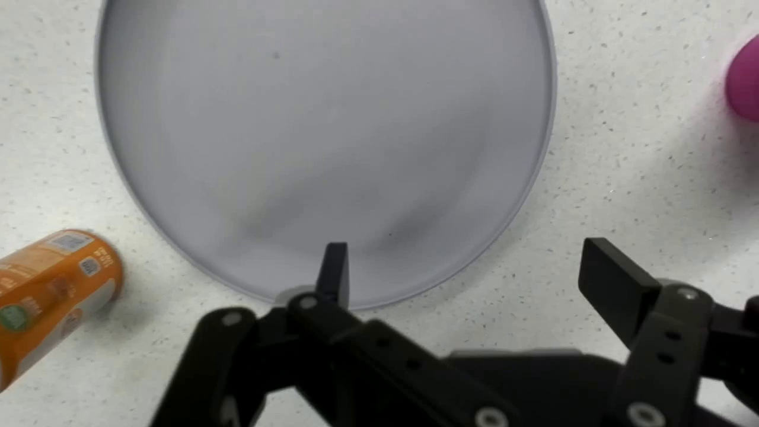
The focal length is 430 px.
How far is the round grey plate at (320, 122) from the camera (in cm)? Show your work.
True size ≈ 25.9 cm
Opposite edges: (113, 154), (543, 154)
Size in the image = 543 − 113 = 430 px
Depth = focal length × true size / size in the image = 430 × 25.9 / 430 = 25.9 cm
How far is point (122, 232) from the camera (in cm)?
28.0
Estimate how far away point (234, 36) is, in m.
0.249
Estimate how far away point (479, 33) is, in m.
0.251
